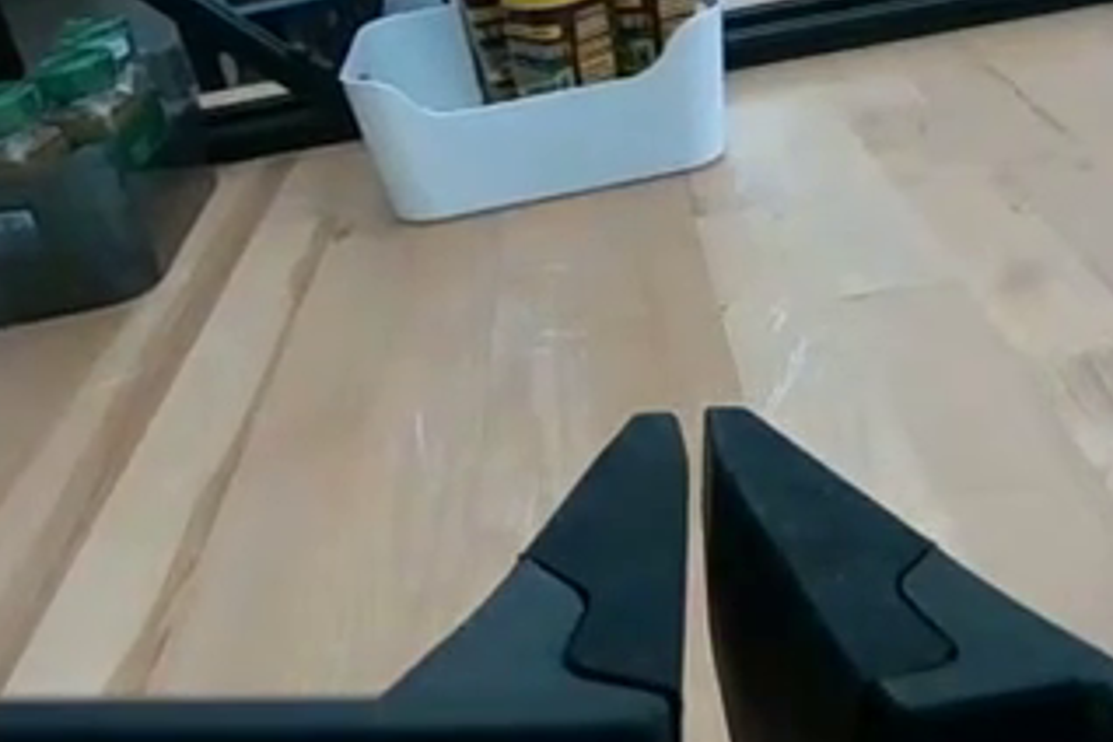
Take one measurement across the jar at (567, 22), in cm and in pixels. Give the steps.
True span ~ 4.8 cm
Edges: (509, 32), (606, 16)
Span in the image = sqrt((606 - 509)**2 + (32 - 16)**2) = 98 px
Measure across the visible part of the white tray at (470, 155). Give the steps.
True span ~ 18.2 cm
Edges: (359, 116), (723, 102)
Span in the image = sqrt((723 - 359)**2 + (116 - 102)**2) = 364 px
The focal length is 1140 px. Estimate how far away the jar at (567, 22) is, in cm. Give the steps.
Depth = focal length * true span / span in the image = 1140 * 4.8 / 98 = 55.8 cm
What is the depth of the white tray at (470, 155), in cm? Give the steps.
Depth = focal length * true span / span in the image = 1140 * 18.2 / 364 = 57.0 cm
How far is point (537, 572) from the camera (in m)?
0.073
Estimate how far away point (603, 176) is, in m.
0.582
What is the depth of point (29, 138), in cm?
54.4
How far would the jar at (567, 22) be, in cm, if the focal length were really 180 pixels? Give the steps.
Depth = focal length * true span / span in the image = 180 * 4.8 / 98 = 8.8 cm
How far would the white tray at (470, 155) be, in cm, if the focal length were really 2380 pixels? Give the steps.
Depth = focal length * true span / span in the image = 2380 * 18.2 / 364 = 119.0 cm
